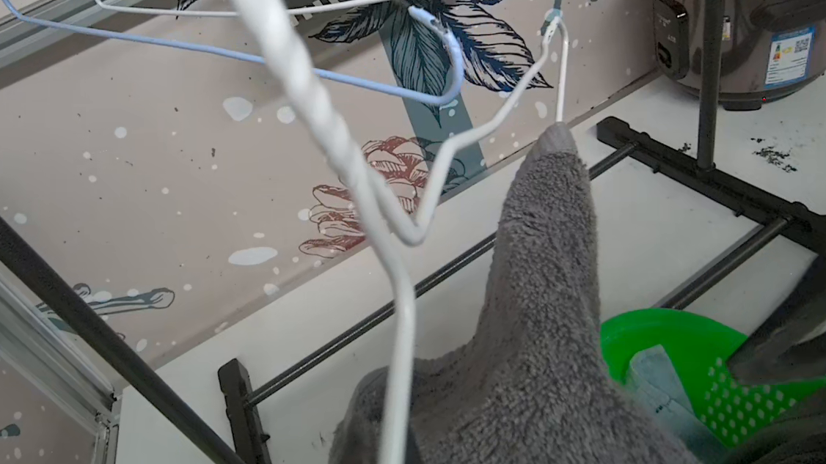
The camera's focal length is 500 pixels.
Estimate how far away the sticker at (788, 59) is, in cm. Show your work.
True size ≈ 6.2 cm
Edge pixels: (785, 84), (793, 31)
Size in the image = √((793 - 785)² + (84 - 31)²) = 54 px
Depth = focal length × true size / size in the image = 500 × 6.2 / 54 = 57.4 cm
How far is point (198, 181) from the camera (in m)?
0.63
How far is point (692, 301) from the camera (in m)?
0.47
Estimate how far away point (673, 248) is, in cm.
53.0
